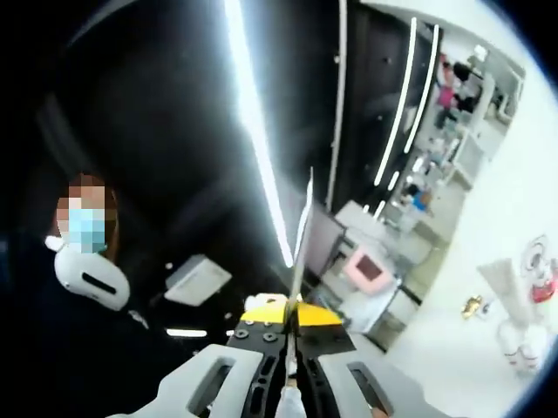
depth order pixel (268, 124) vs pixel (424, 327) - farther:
pixel (268, 124)
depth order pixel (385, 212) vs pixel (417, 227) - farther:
pixel (385, 212)
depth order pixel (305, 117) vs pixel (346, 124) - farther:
pixel (346, 124)
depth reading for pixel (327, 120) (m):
2.79
